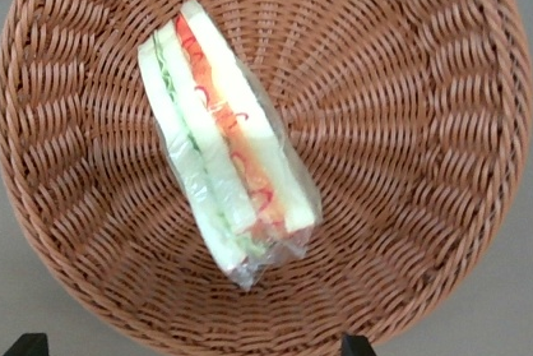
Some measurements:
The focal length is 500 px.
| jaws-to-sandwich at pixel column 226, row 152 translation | 1 centimetre right / 6 centimetres up / 7 centimetres forward. |
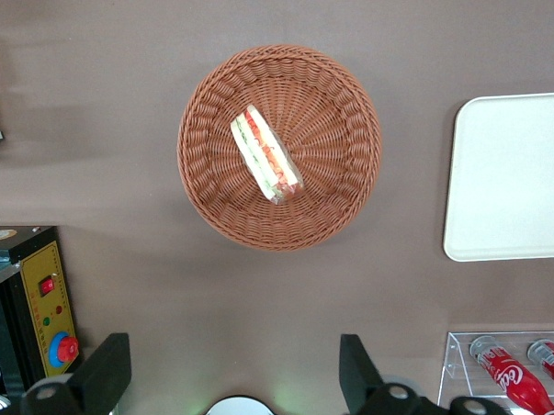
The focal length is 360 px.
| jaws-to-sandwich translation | 2 centimetres right / 9 centimetres up / 32 centimetres forward. |
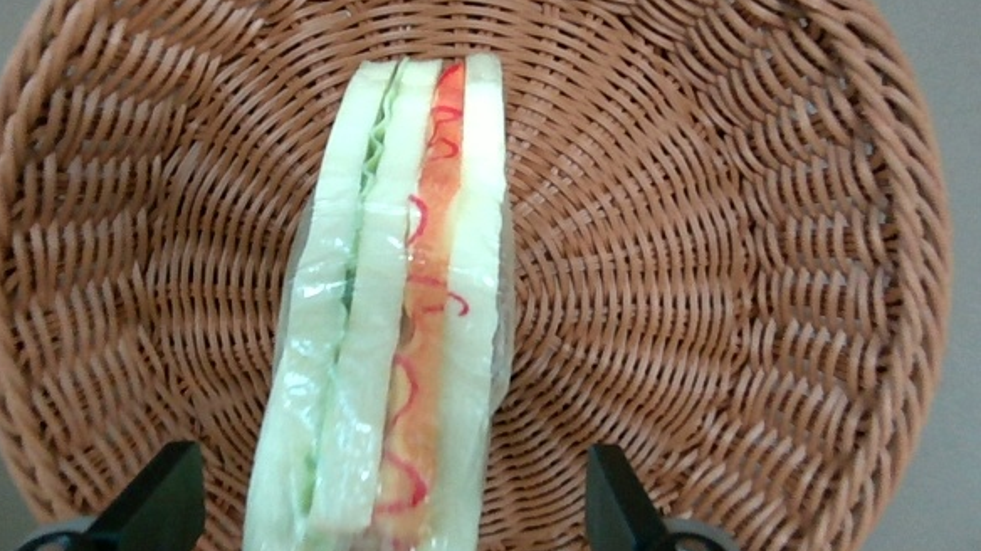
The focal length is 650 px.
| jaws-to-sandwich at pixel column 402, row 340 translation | 0 centimetres right / 3 centimetres up / 1 centimetre back. |
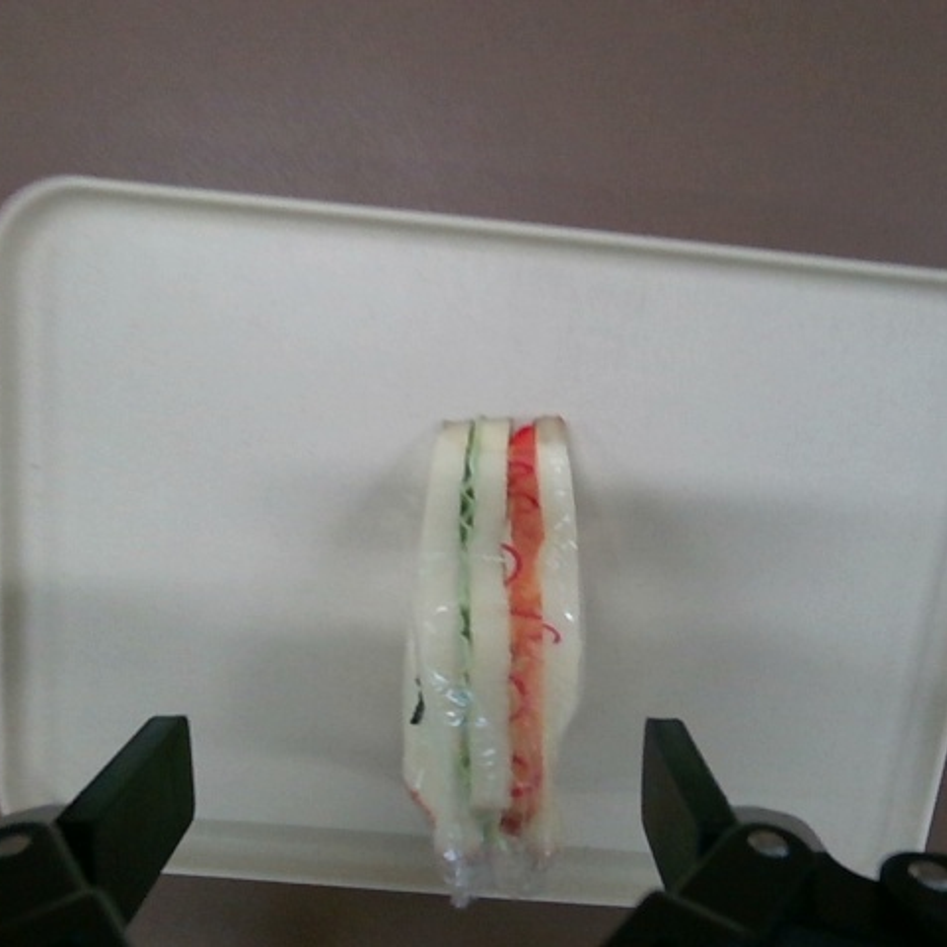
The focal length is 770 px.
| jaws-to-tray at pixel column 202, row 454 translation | 9 centimetres left / 4 centimetres up / 13 centimetres forward. |
